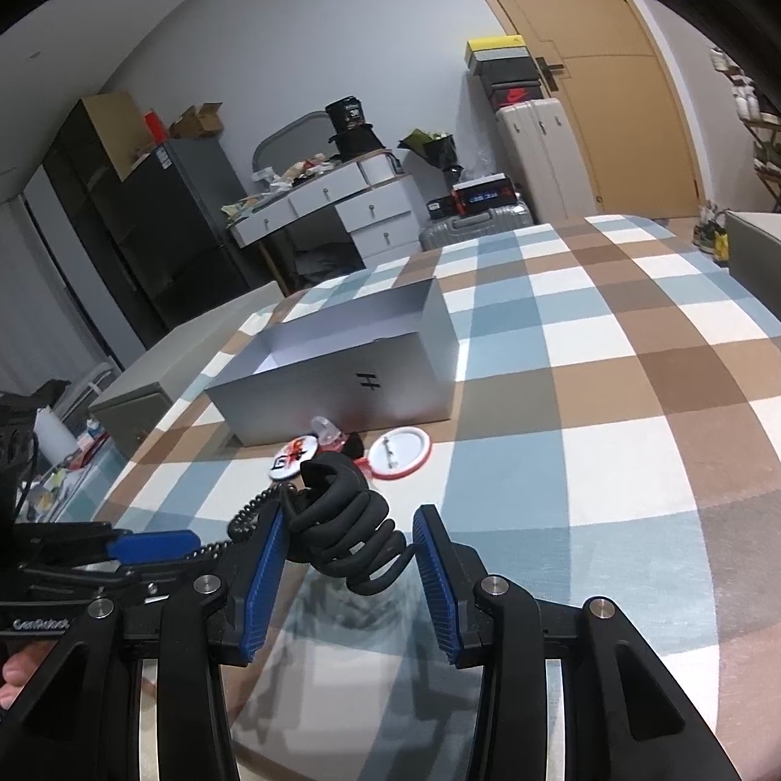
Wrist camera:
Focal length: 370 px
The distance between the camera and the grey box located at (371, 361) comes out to 22 cm.
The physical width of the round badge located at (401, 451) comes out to 4 cm.
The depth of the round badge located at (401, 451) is 22 cm.
